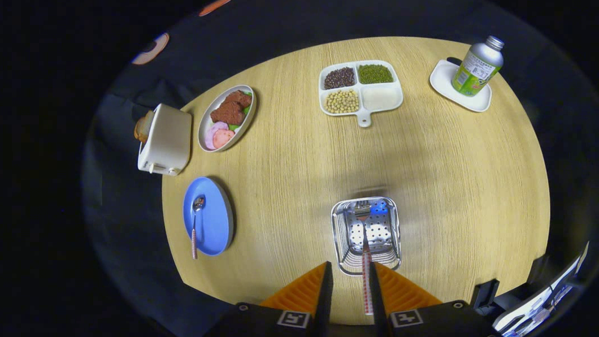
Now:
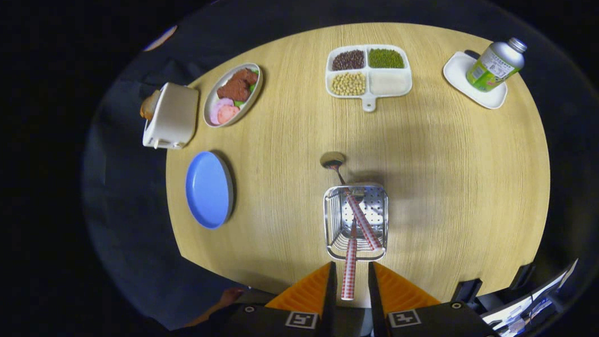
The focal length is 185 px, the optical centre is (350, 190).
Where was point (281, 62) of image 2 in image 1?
[273, 83]
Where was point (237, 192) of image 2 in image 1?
[237, 218]
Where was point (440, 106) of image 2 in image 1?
[432, 115]
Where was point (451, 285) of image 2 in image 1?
[468, 289]
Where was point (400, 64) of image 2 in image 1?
[389, 78]
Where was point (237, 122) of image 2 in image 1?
[233, 146]
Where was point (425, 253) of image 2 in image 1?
[437, 260]
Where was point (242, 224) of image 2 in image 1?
[244, 250]
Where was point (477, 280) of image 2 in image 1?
[494, 281]
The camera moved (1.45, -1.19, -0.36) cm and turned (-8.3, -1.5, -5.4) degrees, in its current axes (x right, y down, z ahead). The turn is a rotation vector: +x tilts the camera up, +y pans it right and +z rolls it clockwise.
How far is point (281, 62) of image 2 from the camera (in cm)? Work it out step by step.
Same point in image 1: (273, 83)
Lens distortion: too large to triangulate
Estimated depth ≈ 31.2 cm
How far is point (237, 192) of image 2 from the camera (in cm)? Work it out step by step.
Same point in image 1: (237, 218)
Lens distortion: too large to triangulate
Estimated depth ≈ 35.6 cm
